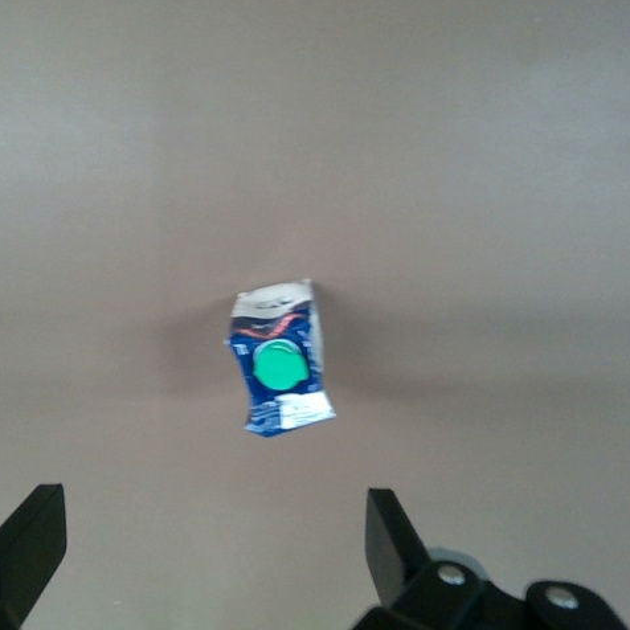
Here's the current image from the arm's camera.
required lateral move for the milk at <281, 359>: right
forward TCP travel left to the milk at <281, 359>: 183 mm
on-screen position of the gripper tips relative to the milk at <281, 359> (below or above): below
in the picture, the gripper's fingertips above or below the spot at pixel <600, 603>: above
